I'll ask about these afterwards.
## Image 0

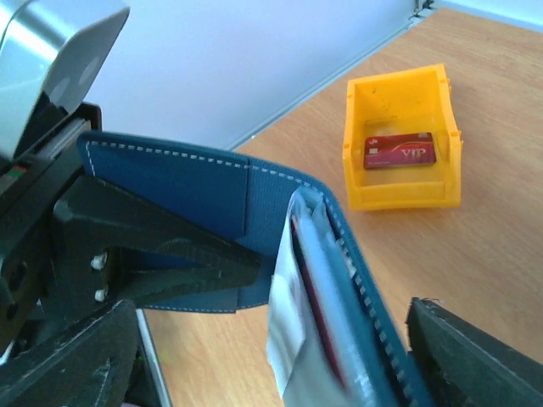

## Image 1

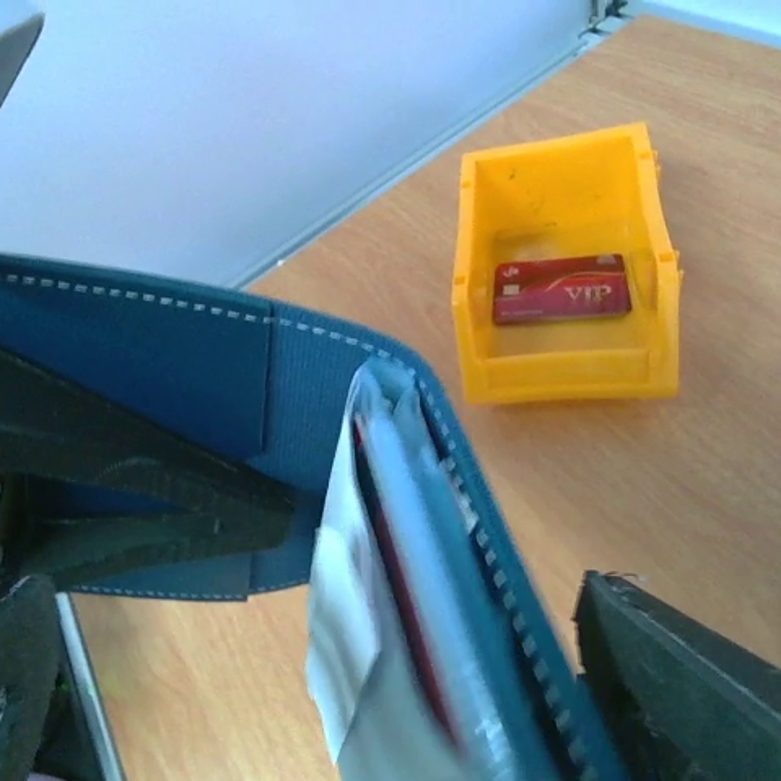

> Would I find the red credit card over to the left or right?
right
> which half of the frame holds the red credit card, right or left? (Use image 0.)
right
